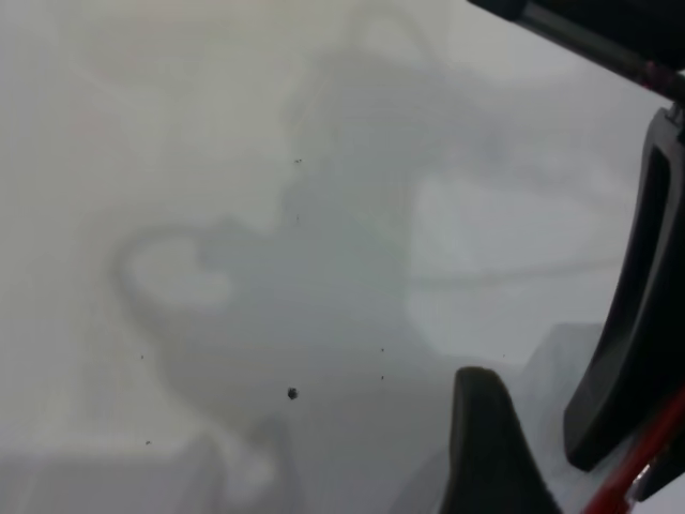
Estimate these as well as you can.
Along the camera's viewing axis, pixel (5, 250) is 243 millimetres out.
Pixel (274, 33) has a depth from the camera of 334 millimetres.
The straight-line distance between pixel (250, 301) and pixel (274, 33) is 144 millimetres.
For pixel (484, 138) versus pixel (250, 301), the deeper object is pixel (484, 138).
